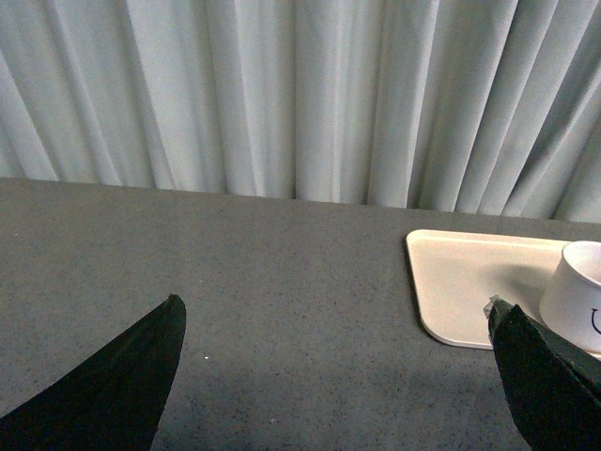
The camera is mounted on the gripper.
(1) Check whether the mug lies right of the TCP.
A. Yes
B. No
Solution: A
